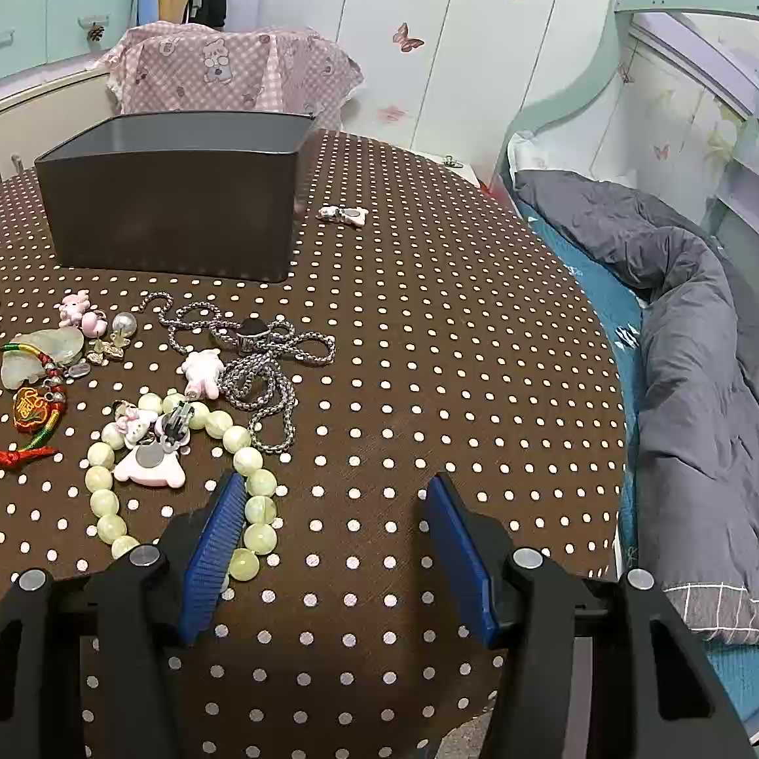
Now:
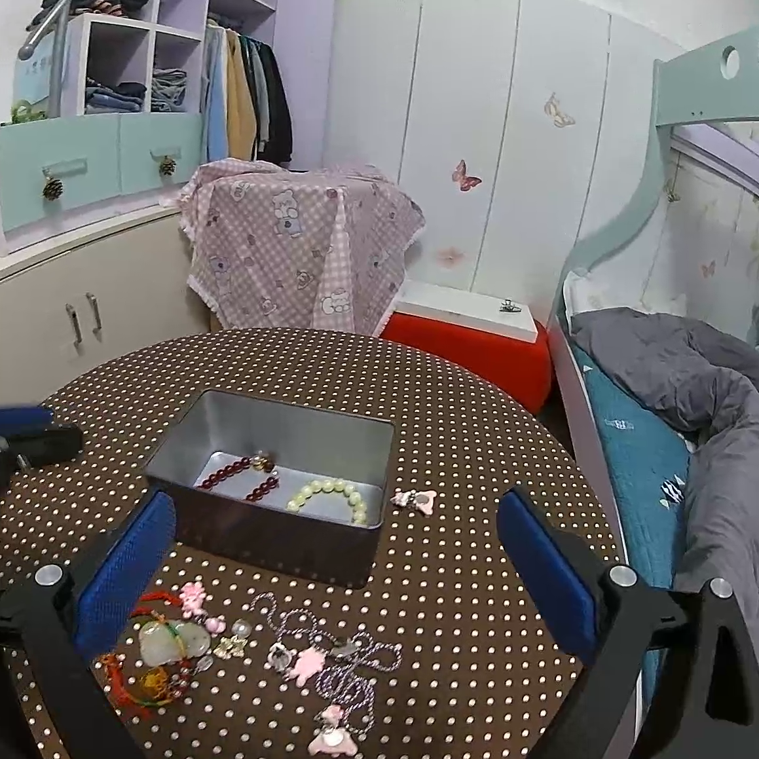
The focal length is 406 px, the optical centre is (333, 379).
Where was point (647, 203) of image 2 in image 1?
[599, 79]
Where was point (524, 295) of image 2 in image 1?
[467, 154]
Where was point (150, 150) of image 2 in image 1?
[78, 18]
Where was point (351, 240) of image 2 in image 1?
[283, 83]
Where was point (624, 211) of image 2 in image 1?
[574, 84]
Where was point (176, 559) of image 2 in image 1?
[63, 280]
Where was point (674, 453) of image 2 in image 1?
[626, 306]
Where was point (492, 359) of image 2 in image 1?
hidden
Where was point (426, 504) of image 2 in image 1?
[357, 217]
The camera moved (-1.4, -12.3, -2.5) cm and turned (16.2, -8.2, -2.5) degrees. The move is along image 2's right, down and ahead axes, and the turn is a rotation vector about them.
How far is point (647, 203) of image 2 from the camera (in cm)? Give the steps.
Match in image 1: (599, 79)
Lens distortion: too large to triangulate
Depth ≈ 115.7 cm
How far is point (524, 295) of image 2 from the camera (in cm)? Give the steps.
Match in image 1: (467, 154)
Lens distortion: too large to triangulate
Depth ≈ 157.8 cm
